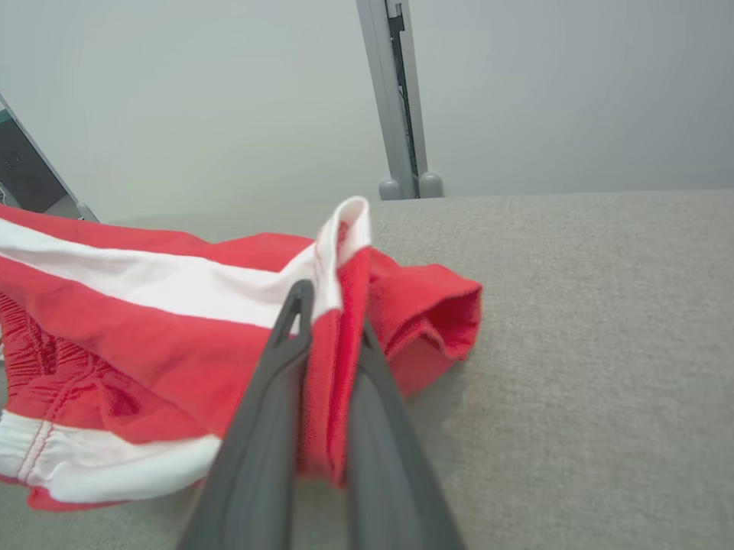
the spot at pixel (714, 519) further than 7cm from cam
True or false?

true

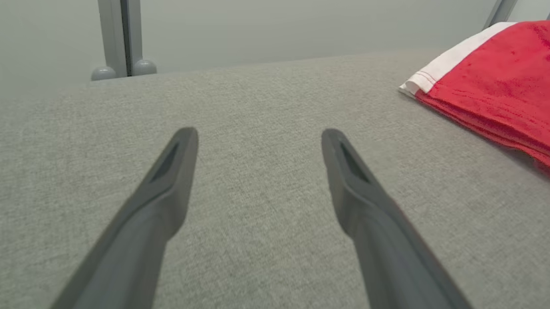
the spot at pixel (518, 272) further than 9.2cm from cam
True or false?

true

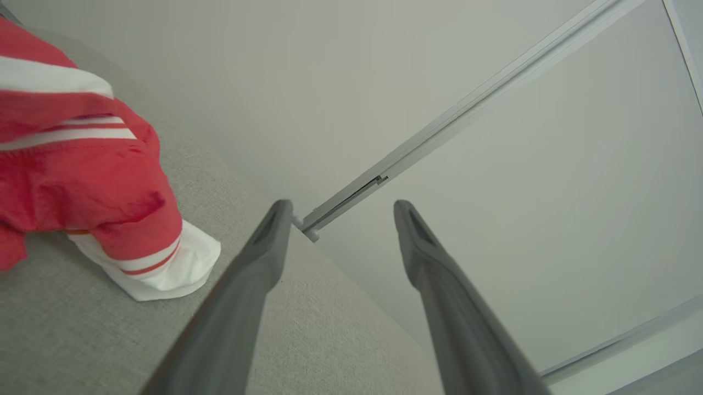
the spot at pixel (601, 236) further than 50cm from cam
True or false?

true

